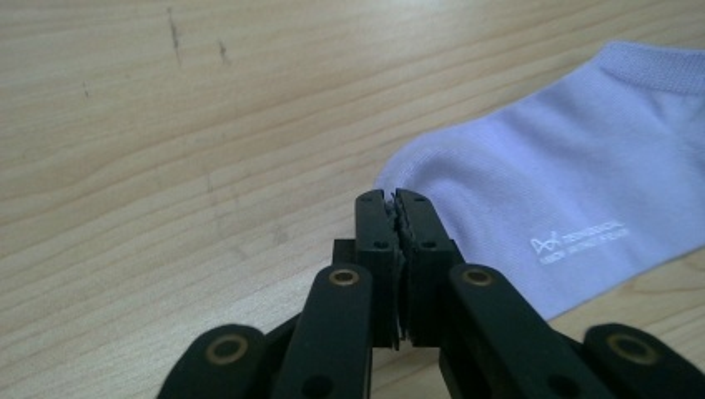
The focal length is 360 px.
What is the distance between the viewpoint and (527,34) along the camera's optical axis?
19.0 centimetres

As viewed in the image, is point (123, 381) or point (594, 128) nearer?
point (123, 381)

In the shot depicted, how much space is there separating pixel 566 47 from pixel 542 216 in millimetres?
112

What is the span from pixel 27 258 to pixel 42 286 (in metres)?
0.013

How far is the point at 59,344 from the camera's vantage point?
12.0 cm

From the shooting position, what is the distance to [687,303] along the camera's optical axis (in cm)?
13.4

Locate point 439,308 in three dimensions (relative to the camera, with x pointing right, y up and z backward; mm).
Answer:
(19, -23, -77)

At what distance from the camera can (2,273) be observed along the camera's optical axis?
0.128 meters

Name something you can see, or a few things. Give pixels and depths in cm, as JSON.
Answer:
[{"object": "sock", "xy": [541, 167], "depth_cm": 14.1}]

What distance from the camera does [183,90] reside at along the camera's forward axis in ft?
0.540

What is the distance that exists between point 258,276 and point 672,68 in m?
0.187

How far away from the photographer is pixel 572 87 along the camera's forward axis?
0.151 m

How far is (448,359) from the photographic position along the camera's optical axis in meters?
0.074

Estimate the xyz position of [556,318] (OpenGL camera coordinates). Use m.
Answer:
(0.065, -0.038, -0.115)

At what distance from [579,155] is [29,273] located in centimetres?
21.1

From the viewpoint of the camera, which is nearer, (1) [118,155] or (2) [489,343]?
(2) [489,343]

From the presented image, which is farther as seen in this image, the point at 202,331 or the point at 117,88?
the point at 117,88

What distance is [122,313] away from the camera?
0.409 ft
